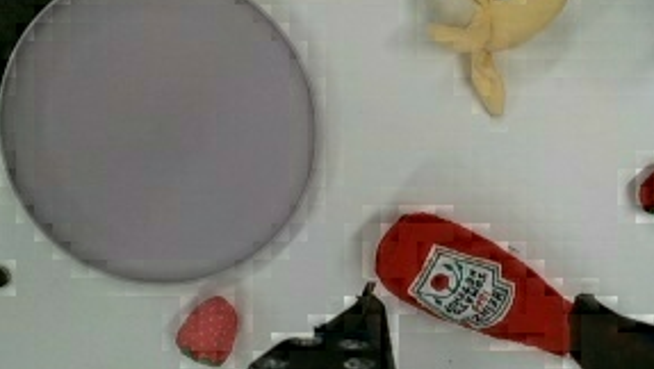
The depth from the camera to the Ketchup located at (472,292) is 51.8 centimeters.
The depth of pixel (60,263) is 55.8 centimeters.
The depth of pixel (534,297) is 52.0 centimeters.
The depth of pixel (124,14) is 53.4 centimeters.
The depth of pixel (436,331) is 55.0 centimeters.
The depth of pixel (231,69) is 54.0 centimeters.
